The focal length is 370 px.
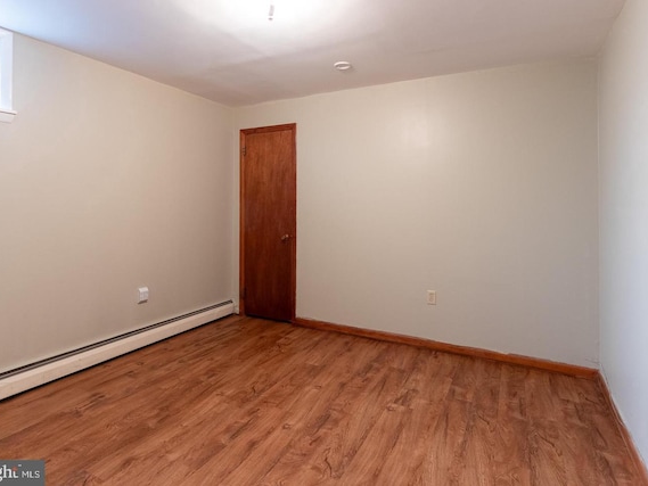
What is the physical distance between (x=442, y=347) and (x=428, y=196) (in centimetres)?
136

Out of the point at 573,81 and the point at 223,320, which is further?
the point at 223,320

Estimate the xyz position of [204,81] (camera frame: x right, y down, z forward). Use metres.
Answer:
(-1.08, -1.47, 3.34)

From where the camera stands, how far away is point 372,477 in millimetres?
1690

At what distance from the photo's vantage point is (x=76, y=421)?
7.02 ft

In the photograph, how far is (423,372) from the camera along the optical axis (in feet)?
9.22

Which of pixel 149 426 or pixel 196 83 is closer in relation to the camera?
pixel 149 426

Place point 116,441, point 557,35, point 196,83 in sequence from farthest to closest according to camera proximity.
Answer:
point 196,83 → point 557,35 → point 116,441

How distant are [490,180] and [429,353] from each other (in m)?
1.57

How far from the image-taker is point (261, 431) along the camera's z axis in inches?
80.4

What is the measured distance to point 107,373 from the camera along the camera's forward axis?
278cm

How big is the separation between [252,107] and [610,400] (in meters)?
4.10

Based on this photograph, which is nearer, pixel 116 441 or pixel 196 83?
pixel 116 441

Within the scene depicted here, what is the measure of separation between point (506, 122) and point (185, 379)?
317cm

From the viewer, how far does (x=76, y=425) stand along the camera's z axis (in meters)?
2.11

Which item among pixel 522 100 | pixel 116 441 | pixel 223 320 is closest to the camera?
pixel 116 441

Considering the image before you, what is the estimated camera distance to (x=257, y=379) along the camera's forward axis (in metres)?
2.68

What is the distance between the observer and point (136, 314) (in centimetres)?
332

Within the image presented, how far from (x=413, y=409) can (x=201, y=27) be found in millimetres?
2749

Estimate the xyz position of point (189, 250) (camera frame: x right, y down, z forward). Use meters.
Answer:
(-1.40, 0.08, 3.83)

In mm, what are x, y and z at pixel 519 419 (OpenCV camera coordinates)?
(1172, 1055, 2163)

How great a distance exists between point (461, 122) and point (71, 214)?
126 inches

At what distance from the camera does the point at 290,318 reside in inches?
159
